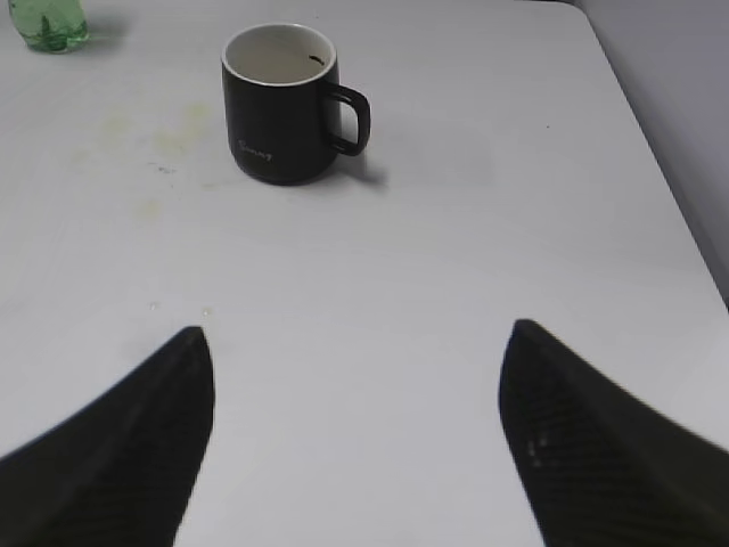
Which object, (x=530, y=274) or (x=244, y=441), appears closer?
(x=244, y=441)

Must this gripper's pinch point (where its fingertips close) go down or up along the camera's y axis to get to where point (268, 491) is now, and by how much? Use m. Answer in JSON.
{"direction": "down", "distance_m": 0.100}

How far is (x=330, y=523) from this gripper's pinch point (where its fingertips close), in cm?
20.2

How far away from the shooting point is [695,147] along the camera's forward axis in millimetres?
467

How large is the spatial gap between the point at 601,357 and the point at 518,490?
4.16 inches

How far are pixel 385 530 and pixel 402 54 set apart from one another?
1.404ft

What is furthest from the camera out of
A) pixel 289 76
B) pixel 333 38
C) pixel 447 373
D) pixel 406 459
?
pixel 333 38

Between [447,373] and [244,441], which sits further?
[447,373]

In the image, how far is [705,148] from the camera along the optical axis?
0.457 meters

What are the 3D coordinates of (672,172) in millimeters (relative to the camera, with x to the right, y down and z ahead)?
(265, -70, 489)

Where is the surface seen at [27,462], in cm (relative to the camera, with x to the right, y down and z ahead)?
(-4.3, 2.7, 7.2)

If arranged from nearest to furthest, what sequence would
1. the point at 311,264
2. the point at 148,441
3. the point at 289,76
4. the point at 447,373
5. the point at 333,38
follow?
1. the point at 148,441
2. the point at 447,373
3. the point at 311,264
4. the point at 289,76
5. the point at 333,38

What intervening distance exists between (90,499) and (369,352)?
0.285 metres

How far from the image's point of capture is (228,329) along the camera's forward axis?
1.158 feet

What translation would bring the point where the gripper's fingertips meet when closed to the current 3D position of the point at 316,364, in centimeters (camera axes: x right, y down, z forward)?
(-3.0, 4.3, 22.1)

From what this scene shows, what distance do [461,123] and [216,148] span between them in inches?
8.25

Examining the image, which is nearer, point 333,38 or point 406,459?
point 406,459

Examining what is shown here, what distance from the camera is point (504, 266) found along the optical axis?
0.396 metres

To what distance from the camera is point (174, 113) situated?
476mm

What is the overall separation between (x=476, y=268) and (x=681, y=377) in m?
0.142

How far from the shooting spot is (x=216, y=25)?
0.563m

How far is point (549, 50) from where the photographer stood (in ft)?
1.855

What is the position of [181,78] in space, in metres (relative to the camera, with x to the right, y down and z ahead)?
(-0.167, -0.157, 0.506)

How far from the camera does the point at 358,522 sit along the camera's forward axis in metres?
0.288

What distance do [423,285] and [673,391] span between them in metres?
0.166

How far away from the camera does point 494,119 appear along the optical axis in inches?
19.51

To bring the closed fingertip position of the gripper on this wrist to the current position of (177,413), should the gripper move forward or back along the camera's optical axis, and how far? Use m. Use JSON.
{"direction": "back", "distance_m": 0.023}
